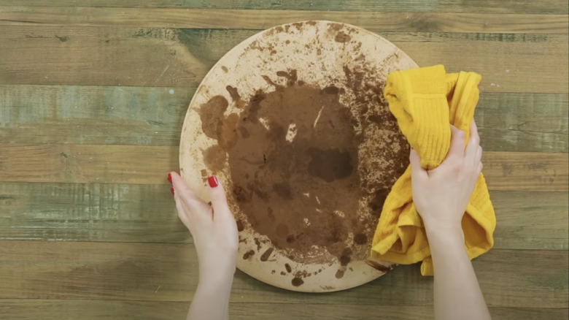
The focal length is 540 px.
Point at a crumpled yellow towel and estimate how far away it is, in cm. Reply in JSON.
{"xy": [432, 145], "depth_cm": 72.1}
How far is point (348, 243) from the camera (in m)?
0.816
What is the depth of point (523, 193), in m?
0.839
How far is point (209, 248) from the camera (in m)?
0.784
